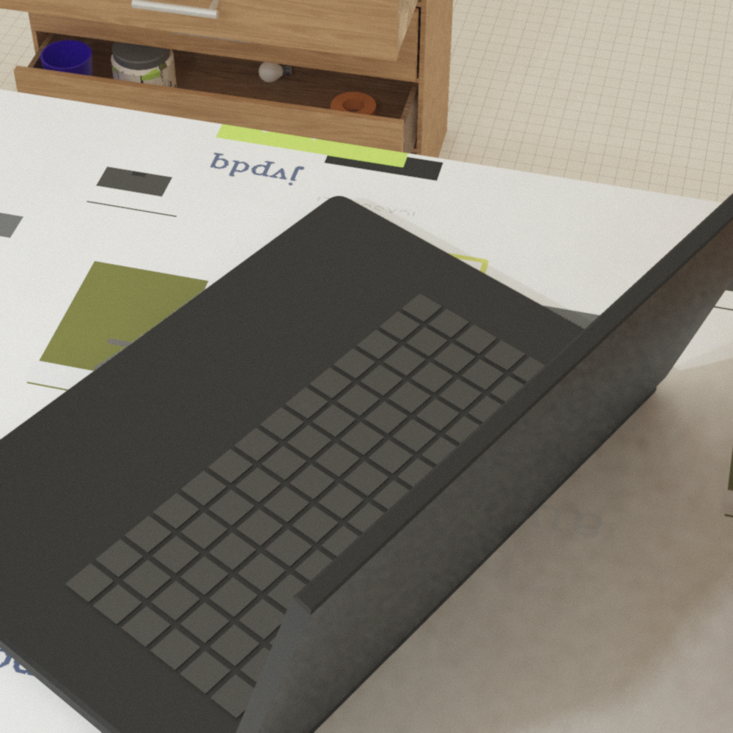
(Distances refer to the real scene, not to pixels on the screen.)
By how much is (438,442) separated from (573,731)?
170 mm

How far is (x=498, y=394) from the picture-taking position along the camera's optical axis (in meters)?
0.825

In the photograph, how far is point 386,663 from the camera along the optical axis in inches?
28.51

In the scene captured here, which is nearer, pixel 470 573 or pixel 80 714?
pixel 80 714

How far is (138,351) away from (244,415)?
0.075m

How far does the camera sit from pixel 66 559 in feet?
2.462

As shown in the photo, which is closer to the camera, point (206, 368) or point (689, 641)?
point (689, 641)

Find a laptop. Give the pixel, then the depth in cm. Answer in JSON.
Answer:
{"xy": [299, 458], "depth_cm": 79.4}

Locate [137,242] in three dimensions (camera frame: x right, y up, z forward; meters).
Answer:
(-0.135, 0.073, 0.928)

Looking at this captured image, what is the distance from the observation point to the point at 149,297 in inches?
35.25

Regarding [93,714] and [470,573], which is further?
[470,573]

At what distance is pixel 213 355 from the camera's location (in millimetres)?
846

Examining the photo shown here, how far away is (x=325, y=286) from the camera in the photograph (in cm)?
88.5

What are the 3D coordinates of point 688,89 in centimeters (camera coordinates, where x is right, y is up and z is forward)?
(52.6, 45.2, 257.6)

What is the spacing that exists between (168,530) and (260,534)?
4.5cm

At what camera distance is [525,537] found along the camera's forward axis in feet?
2.544

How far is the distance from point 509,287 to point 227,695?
30.2cm

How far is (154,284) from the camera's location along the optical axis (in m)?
0.903
